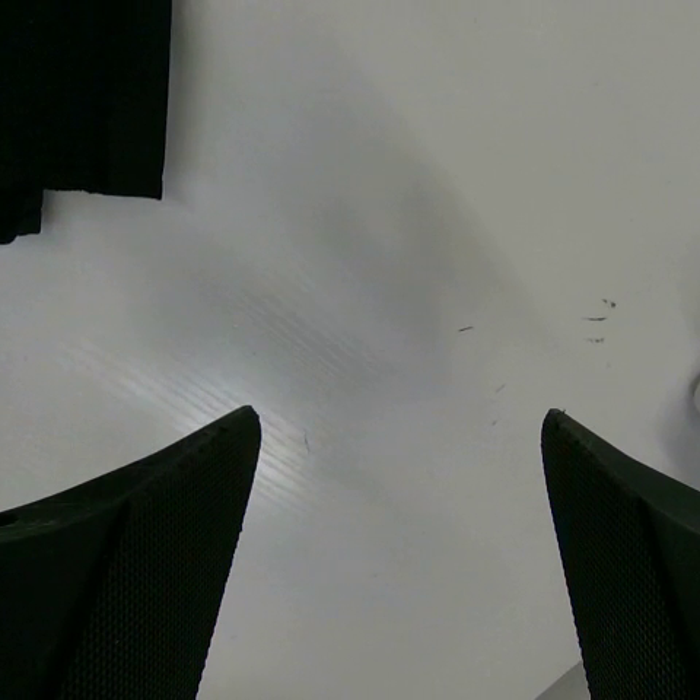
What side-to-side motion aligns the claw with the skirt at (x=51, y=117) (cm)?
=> left: 11.2
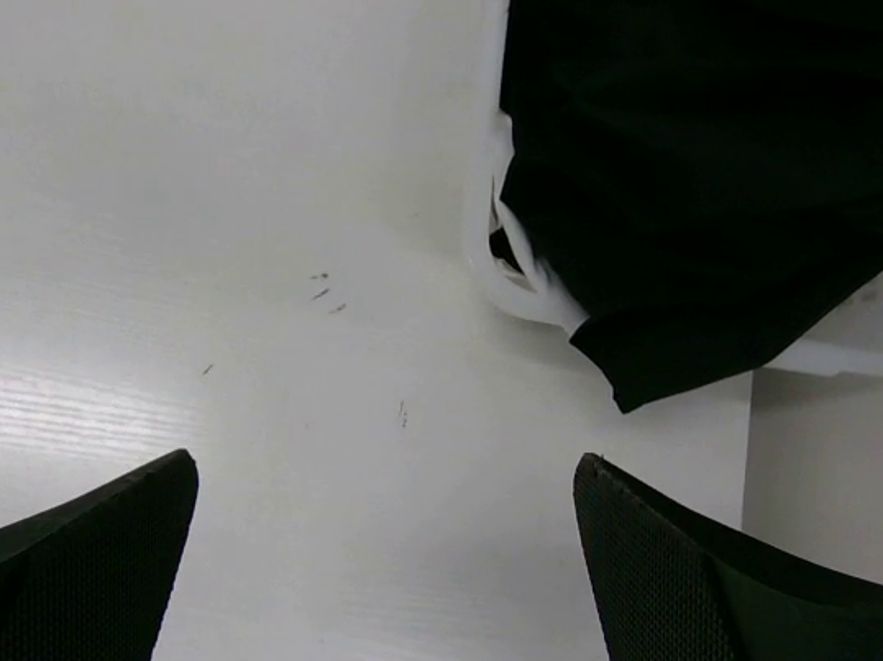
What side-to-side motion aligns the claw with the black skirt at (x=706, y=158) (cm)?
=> right: 13.7
